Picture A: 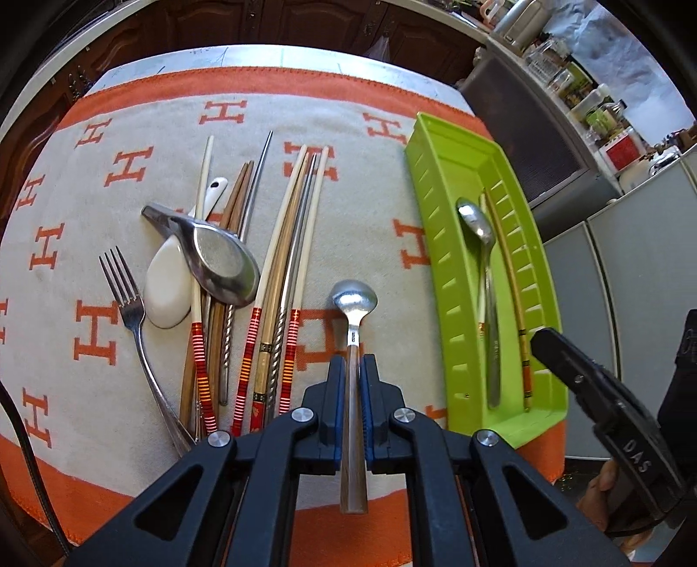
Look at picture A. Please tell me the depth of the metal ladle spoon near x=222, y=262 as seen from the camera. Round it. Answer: approximately 15 cm
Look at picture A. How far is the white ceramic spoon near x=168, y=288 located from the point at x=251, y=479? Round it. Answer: approximately 13 cm
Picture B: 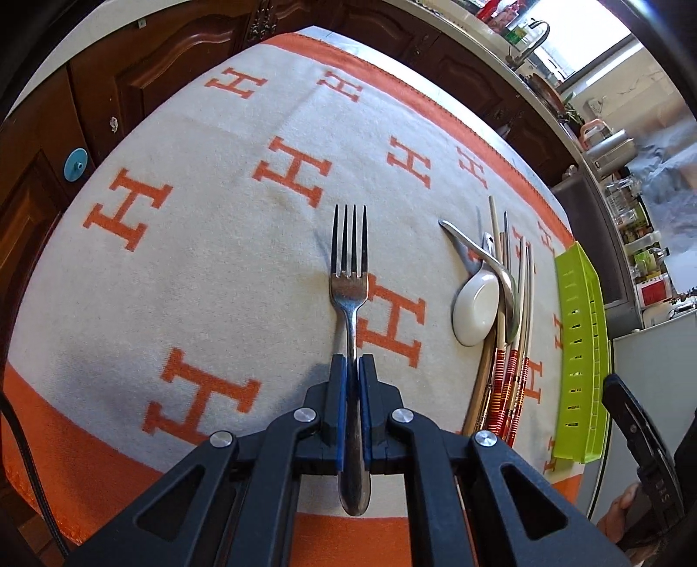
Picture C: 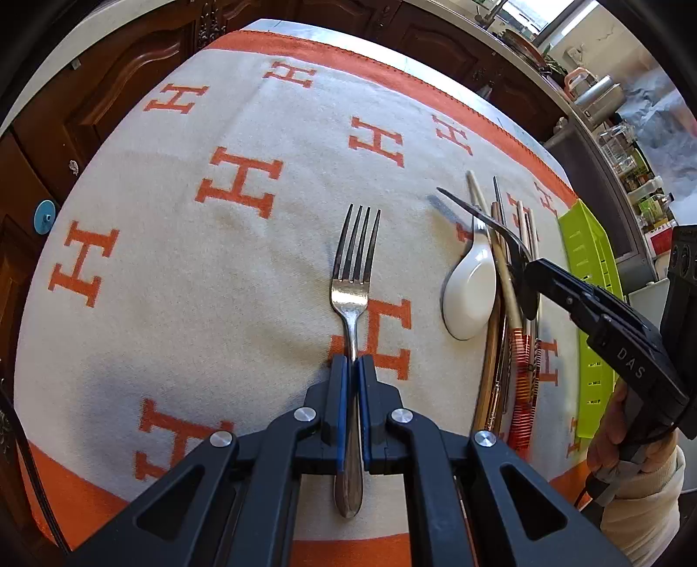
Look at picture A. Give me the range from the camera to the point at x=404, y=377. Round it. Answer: approximately 18 cm
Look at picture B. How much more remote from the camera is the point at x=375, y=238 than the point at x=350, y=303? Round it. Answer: approximately 3 cm
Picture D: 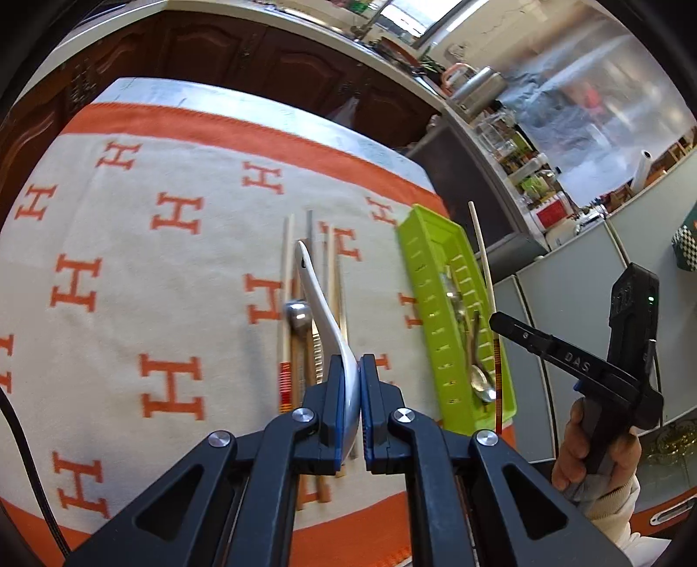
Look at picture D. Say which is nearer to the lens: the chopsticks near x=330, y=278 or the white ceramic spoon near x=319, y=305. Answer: the white ceramic spoon
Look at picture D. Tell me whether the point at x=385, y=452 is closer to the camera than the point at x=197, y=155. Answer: yep
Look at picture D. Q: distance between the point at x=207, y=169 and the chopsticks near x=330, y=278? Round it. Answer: approximately 18 cm
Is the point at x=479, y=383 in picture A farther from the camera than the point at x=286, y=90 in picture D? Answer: nope
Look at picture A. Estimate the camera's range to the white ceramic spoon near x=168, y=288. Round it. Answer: approximately 14 cm
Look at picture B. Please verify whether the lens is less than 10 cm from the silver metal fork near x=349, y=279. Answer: nope
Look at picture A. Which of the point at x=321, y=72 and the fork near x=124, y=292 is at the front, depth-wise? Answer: the fork near x=124, y=292
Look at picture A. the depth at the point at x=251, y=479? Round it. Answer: approximately 5 cm
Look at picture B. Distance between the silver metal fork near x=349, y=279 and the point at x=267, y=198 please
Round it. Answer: approximately 7 cm
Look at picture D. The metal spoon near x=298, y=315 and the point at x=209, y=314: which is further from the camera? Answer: the metal spoon near x=298, y=315
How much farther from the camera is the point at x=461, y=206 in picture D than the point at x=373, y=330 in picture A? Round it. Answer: 61 cm
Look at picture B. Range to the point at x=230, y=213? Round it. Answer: approximately 13 cm
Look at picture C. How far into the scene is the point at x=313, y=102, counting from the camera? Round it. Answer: approximately 18 cm
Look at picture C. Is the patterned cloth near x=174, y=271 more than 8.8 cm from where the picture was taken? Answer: yep
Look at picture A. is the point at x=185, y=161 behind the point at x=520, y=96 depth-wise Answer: nope
